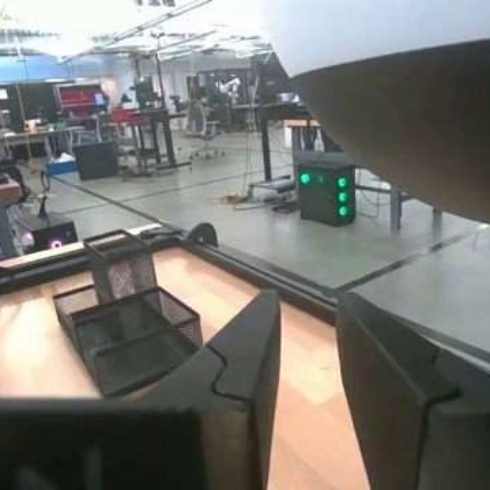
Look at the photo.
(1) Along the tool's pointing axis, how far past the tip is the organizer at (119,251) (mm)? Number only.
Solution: 365
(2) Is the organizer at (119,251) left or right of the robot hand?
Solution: left
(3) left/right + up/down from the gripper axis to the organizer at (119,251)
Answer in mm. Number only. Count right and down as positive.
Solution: [-177, 126]
